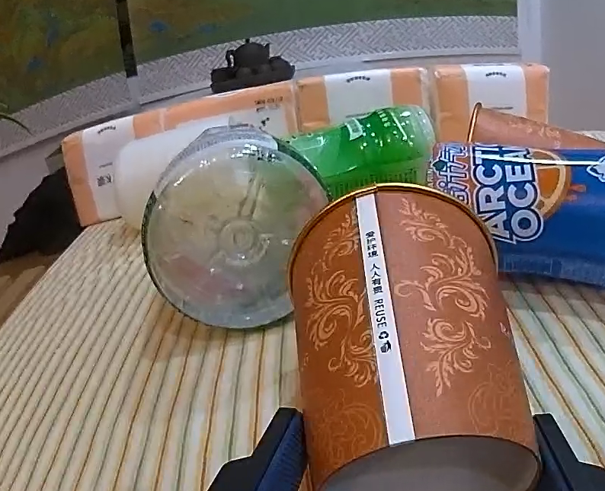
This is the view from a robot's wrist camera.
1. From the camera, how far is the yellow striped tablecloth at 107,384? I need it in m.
Approx. 0.197 metres
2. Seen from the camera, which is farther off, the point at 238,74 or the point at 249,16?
The point at 249,16
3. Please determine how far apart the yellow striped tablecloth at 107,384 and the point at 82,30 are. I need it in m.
Approx. 1.847 metres
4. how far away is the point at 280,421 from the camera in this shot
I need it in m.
Approx. 0.110 metres
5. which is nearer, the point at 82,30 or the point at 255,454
The point at 255,454
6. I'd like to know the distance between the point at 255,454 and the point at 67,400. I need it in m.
Approx. 0.140 metres
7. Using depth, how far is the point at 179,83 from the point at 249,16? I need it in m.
Approx. 0.358 metres
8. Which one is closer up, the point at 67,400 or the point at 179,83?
The point at 67,400
